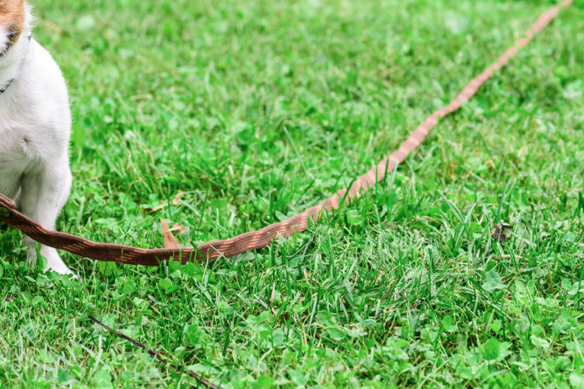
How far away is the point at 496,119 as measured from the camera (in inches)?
186

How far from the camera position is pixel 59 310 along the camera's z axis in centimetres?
310

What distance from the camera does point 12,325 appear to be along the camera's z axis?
9.79ft

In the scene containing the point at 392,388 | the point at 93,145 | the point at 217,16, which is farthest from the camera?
the point at 217,16

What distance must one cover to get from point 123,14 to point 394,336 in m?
3.84

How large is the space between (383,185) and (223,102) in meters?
1.29

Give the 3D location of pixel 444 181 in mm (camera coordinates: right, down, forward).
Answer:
(723, -67, 4152)

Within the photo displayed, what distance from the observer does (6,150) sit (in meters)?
3.28

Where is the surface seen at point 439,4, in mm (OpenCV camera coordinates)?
(1087, -1403, 6316)

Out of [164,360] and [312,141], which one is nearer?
[164,360]

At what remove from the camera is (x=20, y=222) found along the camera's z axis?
323 centimetres

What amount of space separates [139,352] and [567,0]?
459cm

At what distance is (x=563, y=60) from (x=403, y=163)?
5.62ft

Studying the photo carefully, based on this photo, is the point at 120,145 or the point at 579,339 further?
the point at 120,145

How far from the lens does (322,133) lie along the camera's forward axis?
4576mm

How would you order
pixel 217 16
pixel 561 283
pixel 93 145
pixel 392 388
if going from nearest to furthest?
1. pixel 392 388
2. pixel 561 283
3. pixel 93 145
4. pixel 217 16

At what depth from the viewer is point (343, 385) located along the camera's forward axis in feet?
9.06

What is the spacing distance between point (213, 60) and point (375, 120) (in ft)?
4.14

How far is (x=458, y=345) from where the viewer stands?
9.81ft

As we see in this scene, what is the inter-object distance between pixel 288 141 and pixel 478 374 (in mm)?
1994

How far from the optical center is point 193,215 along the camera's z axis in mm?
3818

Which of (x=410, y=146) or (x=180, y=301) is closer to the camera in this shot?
(x=180, y=301)

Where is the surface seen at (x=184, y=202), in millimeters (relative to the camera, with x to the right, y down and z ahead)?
(-493, 37, 3884)
